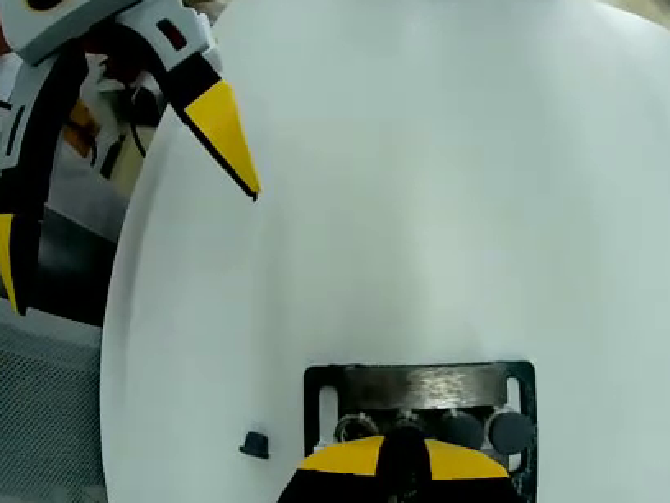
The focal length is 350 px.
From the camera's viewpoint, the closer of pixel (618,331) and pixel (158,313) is pixel (618,331).
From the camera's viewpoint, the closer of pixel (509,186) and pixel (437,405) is pixel (437,405).
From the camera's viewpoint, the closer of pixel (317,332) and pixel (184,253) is pixel (317,332).
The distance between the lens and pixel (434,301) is 21 cm.
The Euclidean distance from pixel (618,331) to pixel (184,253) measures 32 cm.
